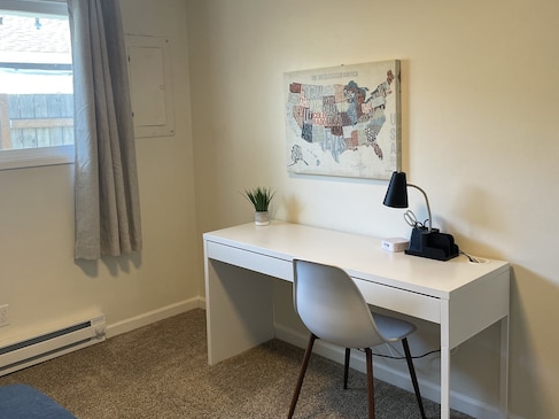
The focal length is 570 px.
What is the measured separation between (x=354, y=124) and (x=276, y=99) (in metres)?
0.60

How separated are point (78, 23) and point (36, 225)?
3.77ft

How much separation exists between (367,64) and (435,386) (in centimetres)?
154

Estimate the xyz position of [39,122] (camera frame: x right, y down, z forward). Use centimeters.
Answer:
(-135, -49, 311)

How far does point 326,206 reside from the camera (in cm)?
302

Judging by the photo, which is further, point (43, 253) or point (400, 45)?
point (43, 253)

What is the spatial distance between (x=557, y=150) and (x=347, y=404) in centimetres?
145

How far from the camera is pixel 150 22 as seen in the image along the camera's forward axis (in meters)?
3.47

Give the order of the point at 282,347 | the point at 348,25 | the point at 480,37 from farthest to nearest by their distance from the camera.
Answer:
the point at 282,347 → the point at 348,25 → the point at 480,37

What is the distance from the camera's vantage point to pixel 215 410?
2676mm

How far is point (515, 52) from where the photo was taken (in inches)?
87.5

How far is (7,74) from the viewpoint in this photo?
297cm

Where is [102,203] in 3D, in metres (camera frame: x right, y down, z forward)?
(-1.04, -0.03, 3.28)

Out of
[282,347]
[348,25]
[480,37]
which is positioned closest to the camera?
[480,37]

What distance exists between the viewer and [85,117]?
3081 millimetres

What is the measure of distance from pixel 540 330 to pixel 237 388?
4.66 ft

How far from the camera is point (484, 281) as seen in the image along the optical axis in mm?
2226

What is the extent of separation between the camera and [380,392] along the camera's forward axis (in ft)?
9.30

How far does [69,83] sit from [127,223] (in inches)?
35.2

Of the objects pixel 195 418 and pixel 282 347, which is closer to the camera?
pixel 195 418

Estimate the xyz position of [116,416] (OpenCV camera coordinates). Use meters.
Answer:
(-0.76, 0.96, 2.64)

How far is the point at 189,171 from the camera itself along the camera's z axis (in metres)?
3.83

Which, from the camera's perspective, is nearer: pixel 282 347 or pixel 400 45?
pixel 400 45
